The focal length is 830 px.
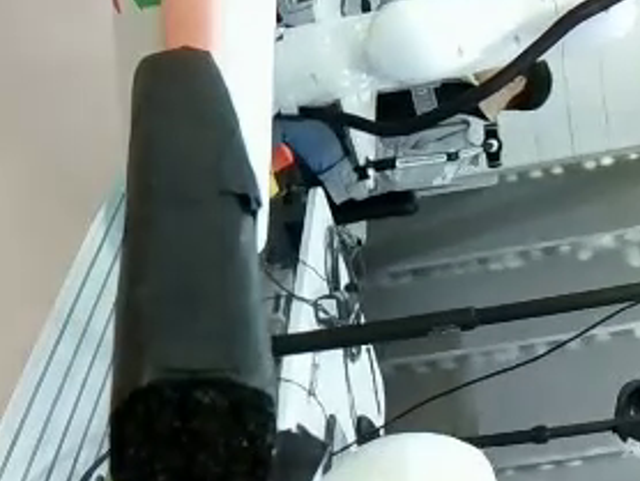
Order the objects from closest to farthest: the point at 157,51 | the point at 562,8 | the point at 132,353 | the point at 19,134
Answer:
1. the point at 132,353
2. the point at 157,51
3. the point at 19,134
4. the point at 562,8

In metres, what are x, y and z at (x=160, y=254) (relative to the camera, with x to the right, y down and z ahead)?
(-0.022, 0.002, 0.113)

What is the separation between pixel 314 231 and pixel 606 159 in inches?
137.15

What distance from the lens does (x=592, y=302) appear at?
0.781m

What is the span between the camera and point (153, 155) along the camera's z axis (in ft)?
0.433

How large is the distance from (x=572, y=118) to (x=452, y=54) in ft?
11.890

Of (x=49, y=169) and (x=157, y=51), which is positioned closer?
(x=157, y=51)

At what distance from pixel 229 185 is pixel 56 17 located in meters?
0.486

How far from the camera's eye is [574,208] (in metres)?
4.284

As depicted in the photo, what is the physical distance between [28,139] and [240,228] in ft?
1.376

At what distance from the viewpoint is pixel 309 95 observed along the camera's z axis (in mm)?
1099

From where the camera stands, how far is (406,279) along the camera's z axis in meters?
4.172

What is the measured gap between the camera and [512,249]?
4.153m

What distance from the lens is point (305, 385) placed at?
118.9 cm

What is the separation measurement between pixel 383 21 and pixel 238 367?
98.9cm

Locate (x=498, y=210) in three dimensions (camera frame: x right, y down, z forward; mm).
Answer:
(968, -165, 4425)

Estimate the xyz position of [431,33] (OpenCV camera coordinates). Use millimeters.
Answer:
(142, -258, 1010)

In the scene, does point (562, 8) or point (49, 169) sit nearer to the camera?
point (49, 169)

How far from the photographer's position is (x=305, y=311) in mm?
1283

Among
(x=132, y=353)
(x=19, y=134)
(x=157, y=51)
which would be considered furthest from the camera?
(x=19, y=134)

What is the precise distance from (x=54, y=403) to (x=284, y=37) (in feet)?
1.934

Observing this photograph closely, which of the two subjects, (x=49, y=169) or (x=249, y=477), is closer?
(x=249, y=477)

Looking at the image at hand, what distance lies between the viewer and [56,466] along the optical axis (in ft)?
2.284
